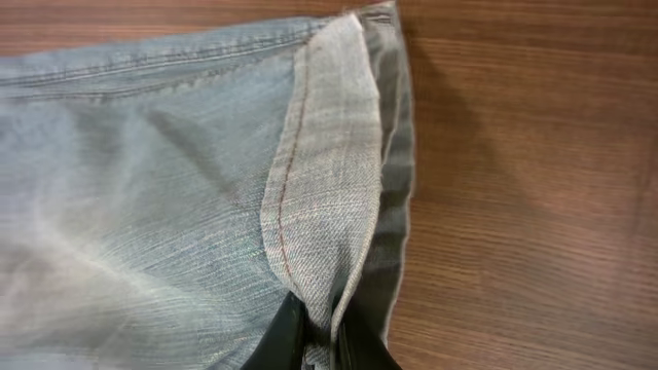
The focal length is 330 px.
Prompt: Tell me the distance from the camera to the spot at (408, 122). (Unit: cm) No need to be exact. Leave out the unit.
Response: 21

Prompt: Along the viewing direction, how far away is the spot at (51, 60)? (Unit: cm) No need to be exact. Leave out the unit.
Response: 25

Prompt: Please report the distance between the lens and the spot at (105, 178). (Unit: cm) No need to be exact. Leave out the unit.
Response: 24

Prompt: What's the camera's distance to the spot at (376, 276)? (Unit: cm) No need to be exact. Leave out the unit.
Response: 21

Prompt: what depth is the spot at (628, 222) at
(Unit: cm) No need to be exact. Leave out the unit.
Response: 19

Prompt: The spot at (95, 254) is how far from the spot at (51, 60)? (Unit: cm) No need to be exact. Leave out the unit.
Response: 15

